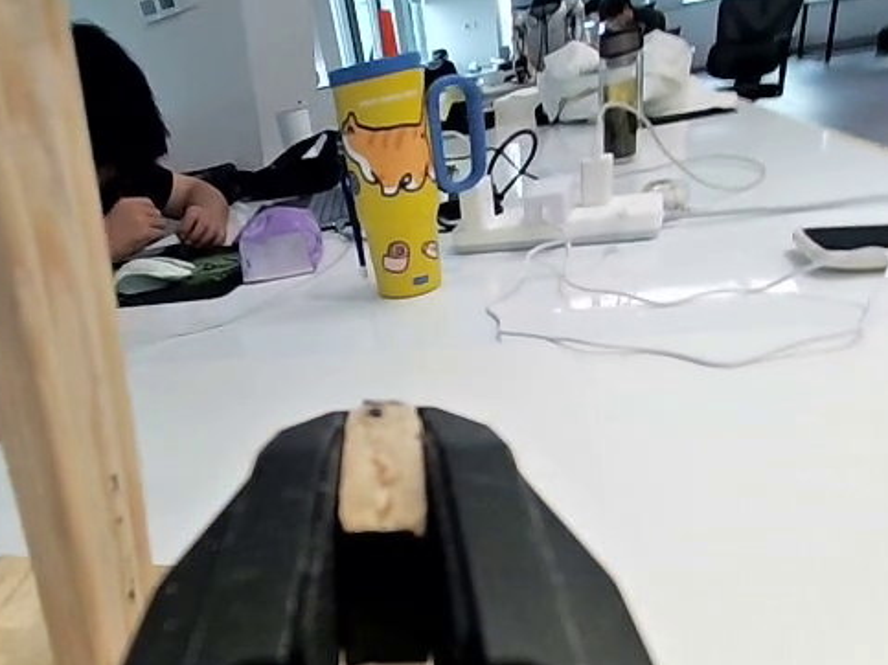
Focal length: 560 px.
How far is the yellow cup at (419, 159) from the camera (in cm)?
48.6
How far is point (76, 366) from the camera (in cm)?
14.3
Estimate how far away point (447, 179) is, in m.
0.529
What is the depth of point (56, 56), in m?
0.124
